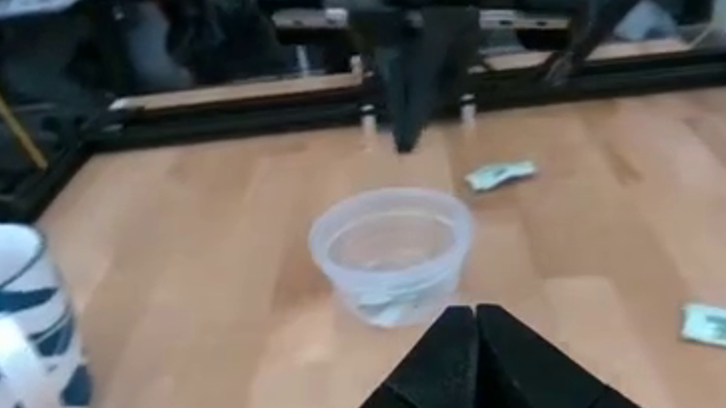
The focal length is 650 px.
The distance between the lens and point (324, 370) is 39 cm.
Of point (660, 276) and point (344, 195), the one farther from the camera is point (344, 195).
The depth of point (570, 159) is 59 cm.
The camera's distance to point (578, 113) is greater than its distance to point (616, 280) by 24 cm.
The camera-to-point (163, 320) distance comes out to 46 cm.
